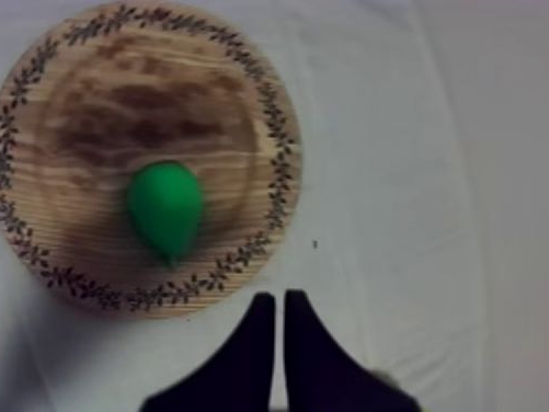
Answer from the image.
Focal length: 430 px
Operator: What's the minimum gripper opening that fits around the pear at pixel column 164, row 209?
Robot: 2.8in
Operator: How far off is the wooden board at pixel column 71, row 122 from whoever took this picture?
Robot: I'd estimate 13.3in.
